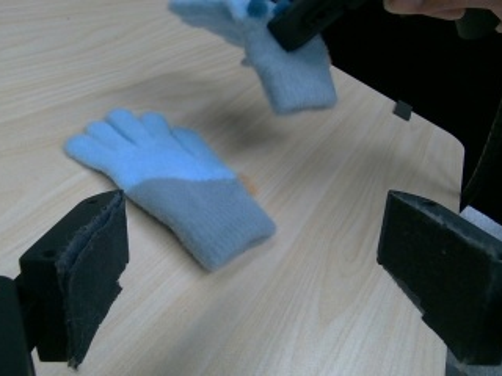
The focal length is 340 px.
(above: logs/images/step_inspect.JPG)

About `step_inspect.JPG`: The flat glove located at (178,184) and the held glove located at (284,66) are 10 centimetres apart.
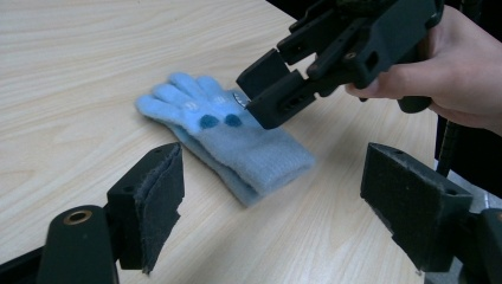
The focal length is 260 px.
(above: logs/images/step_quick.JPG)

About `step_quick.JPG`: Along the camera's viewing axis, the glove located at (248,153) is 18 centimetres out.
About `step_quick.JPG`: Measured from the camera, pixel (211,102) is 21 centimetres away.
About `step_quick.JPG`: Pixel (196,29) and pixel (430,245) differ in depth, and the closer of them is pixel (430,245).
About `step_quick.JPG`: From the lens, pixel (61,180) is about 15 centimetres away.
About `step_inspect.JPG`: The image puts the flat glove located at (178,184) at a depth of 20 centimetres.
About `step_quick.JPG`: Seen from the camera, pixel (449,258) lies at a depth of 7 centimetres.
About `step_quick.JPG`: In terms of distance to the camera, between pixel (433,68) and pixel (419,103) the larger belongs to pixel (419,103).
